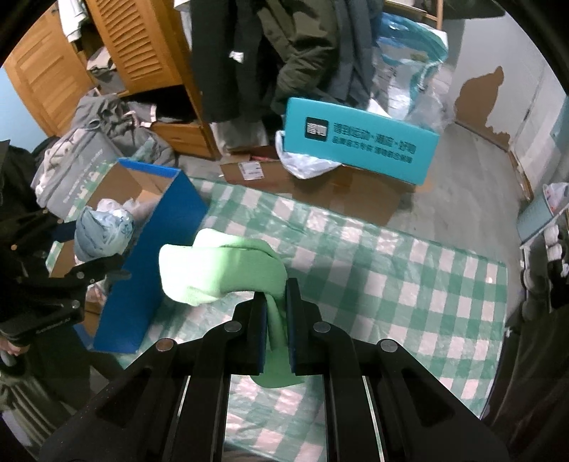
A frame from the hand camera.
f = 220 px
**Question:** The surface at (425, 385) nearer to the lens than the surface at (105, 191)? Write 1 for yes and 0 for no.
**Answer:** 1

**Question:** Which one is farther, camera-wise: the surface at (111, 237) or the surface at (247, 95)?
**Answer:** surface at (247, 95)

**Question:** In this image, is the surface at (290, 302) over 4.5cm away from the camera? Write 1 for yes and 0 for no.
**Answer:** 1

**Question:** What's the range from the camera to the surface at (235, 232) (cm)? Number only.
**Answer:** 35

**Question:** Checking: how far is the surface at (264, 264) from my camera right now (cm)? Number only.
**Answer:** 11

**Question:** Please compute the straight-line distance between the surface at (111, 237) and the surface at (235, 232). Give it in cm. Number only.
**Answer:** 23

